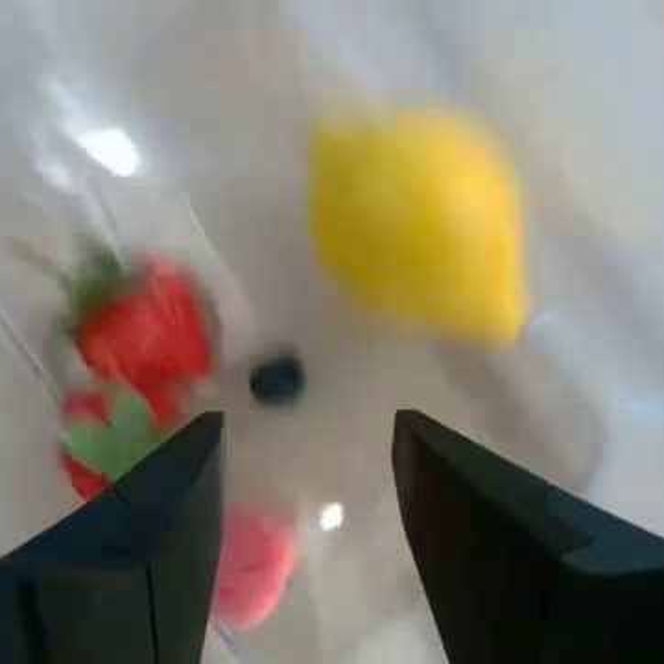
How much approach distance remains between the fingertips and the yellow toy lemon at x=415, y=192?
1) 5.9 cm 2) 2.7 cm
2
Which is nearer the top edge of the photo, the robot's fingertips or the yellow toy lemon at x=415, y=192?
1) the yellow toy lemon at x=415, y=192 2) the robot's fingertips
1
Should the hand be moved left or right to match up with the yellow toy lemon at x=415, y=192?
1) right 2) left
1
